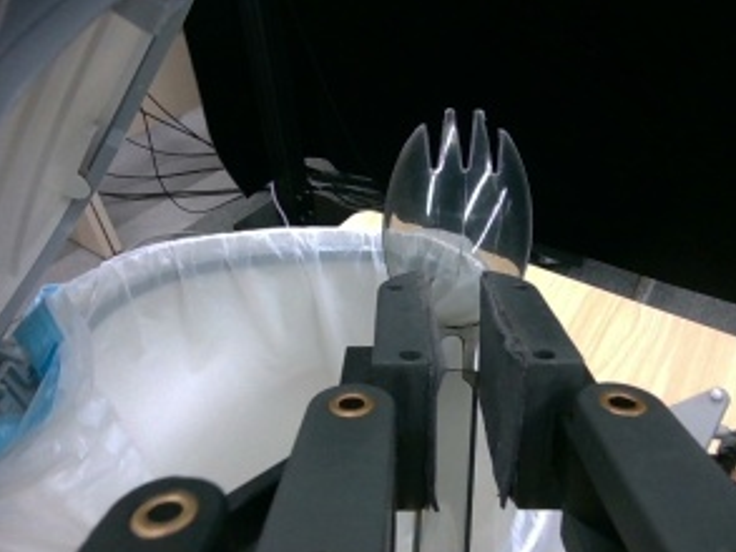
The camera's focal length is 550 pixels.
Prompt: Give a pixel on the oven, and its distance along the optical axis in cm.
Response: No oven in this image.

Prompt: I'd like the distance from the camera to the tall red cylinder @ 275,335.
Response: Not visible.

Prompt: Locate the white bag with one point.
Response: 227,342

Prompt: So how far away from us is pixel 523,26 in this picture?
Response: 110.3 cm.

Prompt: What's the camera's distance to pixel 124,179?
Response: 211.7 cm.

